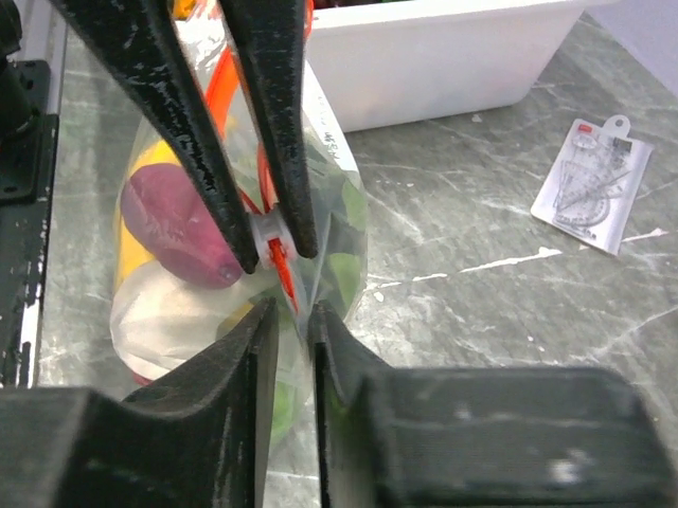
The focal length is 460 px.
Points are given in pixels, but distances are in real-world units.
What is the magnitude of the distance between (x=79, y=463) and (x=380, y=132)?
0.475m

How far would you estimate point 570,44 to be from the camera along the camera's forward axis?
621 mm

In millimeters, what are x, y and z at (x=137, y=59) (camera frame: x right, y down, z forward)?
(-35, -34, 78)

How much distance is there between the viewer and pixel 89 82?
1.565 ft

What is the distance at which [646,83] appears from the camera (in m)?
0.590

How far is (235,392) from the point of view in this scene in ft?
0.259

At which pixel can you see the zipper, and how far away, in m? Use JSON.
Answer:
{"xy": [281, 262], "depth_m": 0.117}

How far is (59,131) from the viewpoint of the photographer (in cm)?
43.2

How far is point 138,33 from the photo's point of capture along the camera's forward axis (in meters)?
0.076

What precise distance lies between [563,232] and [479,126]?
5.85 inches

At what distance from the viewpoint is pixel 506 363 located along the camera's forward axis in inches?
13.89

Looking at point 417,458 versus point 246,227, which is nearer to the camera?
point 417,458

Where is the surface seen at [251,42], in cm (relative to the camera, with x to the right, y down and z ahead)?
(-1.6, -3.9, 8.2)

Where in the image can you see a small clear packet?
(595,185)

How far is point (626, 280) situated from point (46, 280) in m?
0.482

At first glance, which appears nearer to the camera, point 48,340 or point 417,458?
point 417,458

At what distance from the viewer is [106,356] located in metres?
0.317

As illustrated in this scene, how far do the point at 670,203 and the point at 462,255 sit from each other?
0.237 m

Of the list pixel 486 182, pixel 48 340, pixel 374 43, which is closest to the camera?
pixel 48 340
